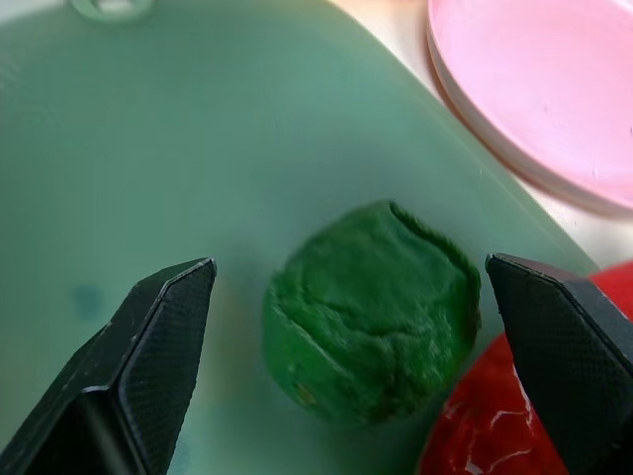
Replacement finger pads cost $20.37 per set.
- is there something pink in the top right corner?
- Yes, there's a pink round dish or lid there.
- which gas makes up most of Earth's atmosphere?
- Nitrogen
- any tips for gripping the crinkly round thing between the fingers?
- Close slowly, squeeze gently.
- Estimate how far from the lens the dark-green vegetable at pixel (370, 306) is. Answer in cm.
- It's roughly 9.4 cm from the lens.
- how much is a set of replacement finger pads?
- A set costs $20.37.
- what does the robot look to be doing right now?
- It seems to be lining up its open gripper to pick an item off a flat board.
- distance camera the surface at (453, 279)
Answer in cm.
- Around 10.0 cm.
